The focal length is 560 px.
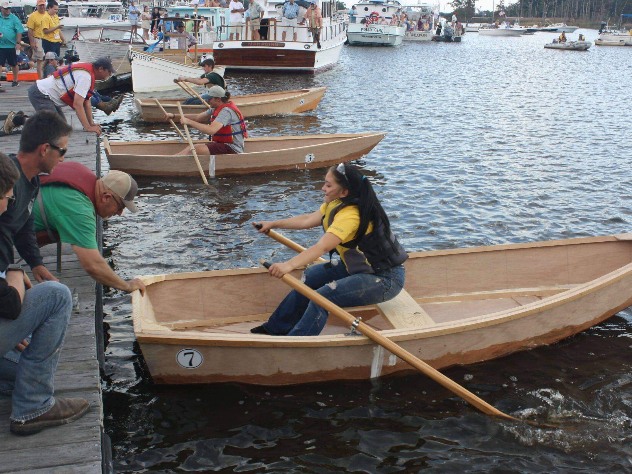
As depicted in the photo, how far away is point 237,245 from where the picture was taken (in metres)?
8.45

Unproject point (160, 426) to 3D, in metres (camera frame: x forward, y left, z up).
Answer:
(4.79, 1.32, -1.61)

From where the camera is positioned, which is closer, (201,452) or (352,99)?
(201,452)

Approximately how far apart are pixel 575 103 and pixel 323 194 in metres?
16.1

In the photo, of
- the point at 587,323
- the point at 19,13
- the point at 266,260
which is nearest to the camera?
the point at 587,323

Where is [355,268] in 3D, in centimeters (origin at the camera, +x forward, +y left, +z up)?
(538, -38, -31)

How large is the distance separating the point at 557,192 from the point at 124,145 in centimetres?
887

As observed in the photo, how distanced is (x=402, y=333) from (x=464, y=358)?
3.27ft

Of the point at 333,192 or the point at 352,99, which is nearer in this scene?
the point at 333,192

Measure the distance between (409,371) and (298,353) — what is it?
4.01ft

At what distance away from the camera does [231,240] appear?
863 cm

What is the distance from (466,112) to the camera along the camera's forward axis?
20417mm

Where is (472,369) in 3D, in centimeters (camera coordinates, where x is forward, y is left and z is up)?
(565, -159, -134)

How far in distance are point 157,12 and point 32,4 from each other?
384 inches

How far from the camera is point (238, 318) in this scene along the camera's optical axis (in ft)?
19.6

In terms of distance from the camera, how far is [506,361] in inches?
228

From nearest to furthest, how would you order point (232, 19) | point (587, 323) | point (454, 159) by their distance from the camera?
1. point (587, 323)
2. point (454, 159)
3. point (232, 19)

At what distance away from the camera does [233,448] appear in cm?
456

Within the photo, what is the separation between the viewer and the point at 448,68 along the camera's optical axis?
120 feet

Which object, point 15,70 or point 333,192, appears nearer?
point 333,192

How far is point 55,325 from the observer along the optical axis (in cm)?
322

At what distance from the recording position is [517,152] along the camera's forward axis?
568 inches

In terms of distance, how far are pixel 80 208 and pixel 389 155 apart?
10.6m
